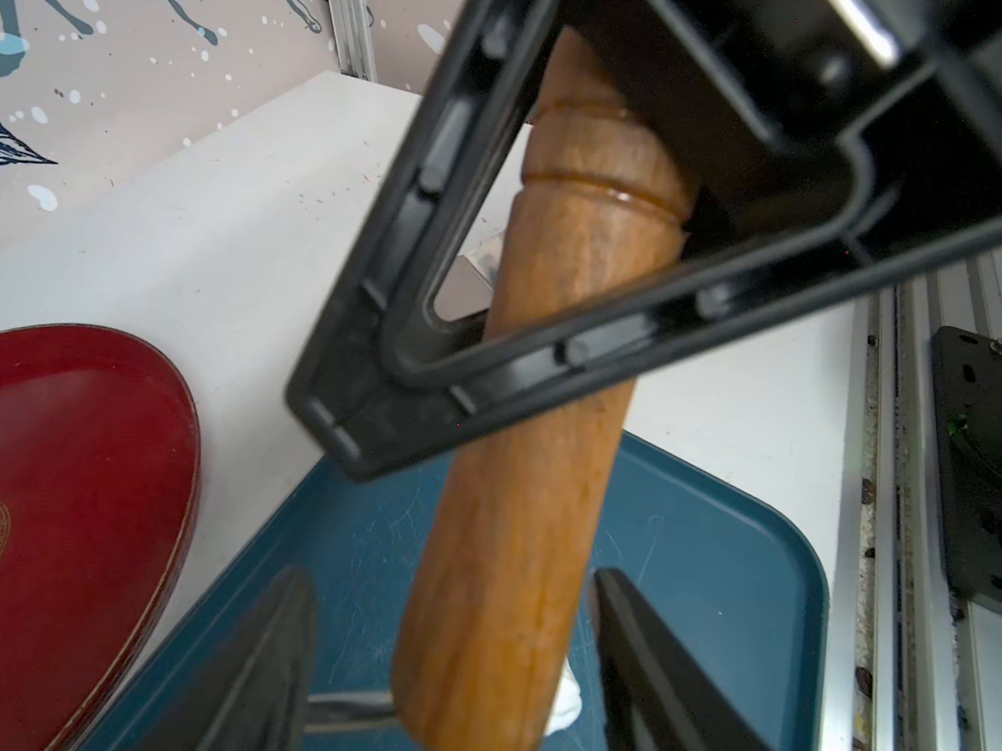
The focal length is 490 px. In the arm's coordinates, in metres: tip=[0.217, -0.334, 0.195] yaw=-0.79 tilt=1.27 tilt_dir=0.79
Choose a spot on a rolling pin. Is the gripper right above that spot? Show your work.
Rolling pin: at (523, 488)
Spot straight below the gripper: (457, 585)
Gap right in the image ~ 0.010 m
Gap up in the image ~ 0.000 m
Image right, in the arm's axes = (cos(yaw), sin(yaw)) = (cos(-0.79), sin(-0.79)) = (0.704, -0.710)
Image up, in the arm's axes = (-sin(yaw), cos(yaw)) = (0.710, 0.704)
Move = gap right * image right + gap up * image up = 0.010 * (0.704, -0.710) + 0.000 * (0.710, 0.704) = (0.007, -0.007) m
Target = tip + move = (0.217, -0.334) + (0.007, -0.007) = (0.224, -0.341) m
Distance to move = sqrt(0.007**2 + (-0.007)**2) = 0.010 m
Lined up (within 0.02 m)? 0.010 < 0.02, so yes
